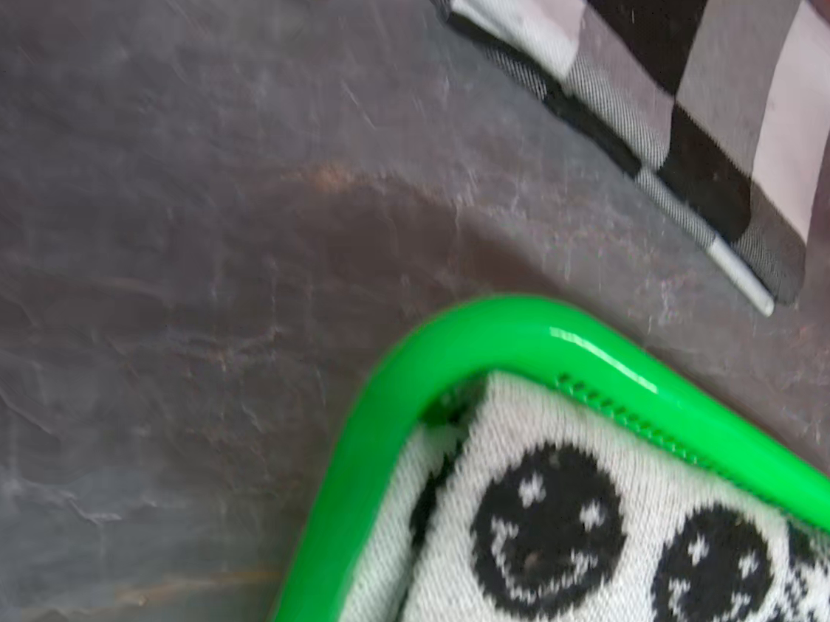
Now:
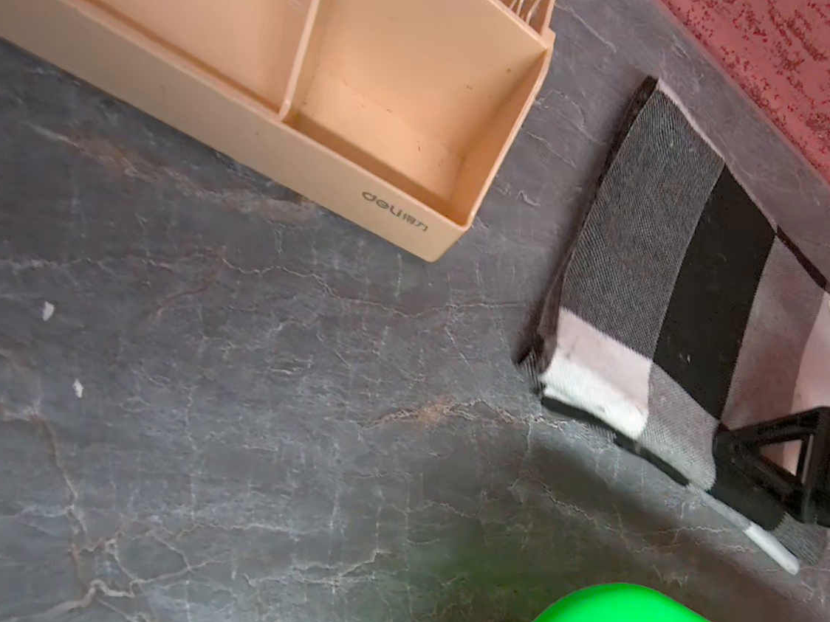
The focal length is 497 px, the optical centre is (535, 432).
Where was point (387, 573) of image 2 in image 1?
[291, 355]
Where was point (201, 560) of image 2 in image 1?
[50, 316]
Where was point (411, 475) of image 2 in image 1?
[312, 248]
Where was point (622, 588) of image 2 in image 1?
[539, 302]
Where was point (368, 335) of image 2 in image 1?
[243, 78]
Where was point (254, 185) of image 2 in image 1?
out of view
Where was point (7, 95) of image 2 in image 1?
out of view
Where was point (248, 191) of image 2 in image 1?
out of view
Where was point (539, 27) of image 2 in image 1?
out of view
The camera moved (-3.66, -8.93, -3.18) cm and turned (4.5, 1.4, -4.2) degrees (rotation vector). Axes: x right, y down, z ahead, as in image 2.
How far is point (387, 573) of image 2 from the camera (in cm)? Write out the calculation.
Same point in image 1: (291, 355)
Lens distortion: small, but non-square pixels can throw off triangulation
Depth: about 25.0 cm
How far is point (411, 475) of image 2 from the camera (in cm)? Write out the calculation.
Same point in image 1: (312, 248)
Lens distortion: small, but non-square pixels can throw off triangulation
Depth: about 26.1 cm
